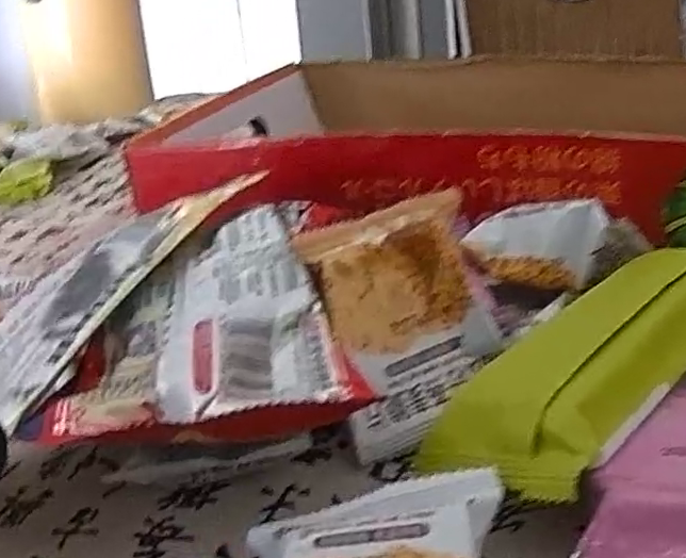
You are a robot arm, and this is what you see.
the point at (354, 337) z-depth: 24 cm
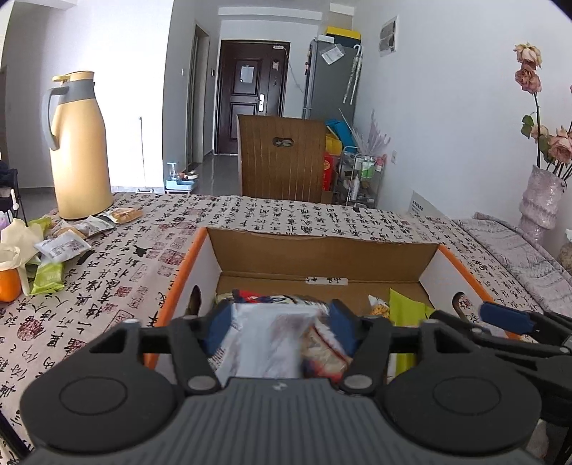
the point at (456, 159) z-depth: 103 cm
